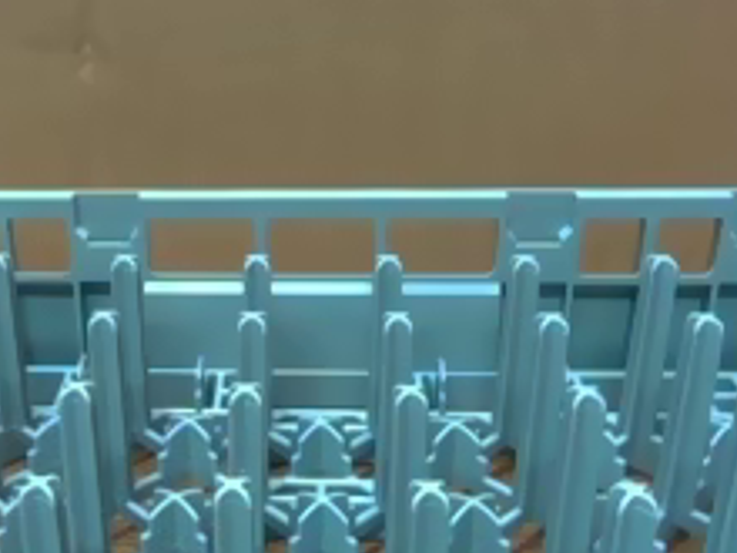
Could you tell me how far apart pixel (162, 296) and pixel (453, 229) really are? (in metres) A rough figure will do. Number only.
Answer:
0.16
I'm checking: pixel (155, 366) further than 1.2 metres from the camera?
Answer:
No
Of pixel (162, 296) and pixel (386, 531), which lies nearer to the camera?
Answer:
pixel (386, 531)
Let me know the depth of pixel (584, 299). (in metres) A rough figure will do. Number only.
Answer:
0.49
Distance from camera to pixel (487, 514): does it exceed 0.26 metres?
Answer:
Yes
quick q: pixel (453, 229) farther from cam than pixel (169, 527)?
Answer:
Yes
